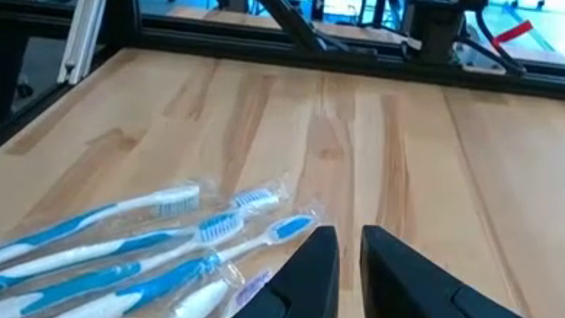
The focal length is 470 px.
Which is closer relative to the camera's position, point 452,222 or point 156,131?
point 452,222

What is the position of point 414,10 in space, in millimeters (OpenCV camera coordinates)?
(149, -166, 525)

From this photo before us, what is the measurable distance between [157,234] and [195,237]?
0.073ft

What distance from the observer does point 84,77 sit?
1.606ft

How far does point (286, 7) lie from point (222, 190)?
262 mm

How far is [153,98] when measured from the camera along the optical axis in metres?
0.458

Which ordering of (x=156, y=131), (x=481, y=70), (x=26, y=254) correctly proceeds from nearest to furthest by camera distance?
(x=26, y=254) < (x=156, y=131) < (x=481, y=70)

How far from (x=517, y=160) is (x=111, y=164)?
0.338 meters

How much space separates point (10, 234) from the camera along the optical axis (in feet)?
0.960

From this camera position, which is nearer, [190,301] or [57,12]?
[190,301]

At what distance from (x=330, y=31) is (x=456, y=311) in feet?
2.049

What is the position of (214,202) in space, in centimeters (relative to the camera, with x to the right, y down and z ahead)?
(-4.6, 3.0, 32.6)

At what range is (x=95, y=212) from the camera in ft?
0.982

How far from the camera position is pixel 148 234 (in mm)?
287

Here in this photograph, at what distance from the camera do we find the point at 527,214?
340 mm

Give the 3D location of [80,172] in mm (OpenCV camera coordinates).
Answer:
(-145, 10, 351)

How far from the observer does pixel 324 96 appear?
48.6cm

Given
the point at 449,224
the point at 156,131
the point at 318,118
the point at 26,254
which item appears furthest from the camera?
the point at 318,118

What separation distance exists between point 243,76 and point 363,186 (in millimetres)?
218

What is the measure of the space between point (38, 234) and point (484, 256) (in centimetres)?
27.7

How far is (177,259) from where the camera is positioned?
27.5 cm

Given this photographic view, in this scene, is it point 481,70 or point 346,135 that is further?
point 481,70

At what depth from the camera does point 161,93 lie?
46.8 cm
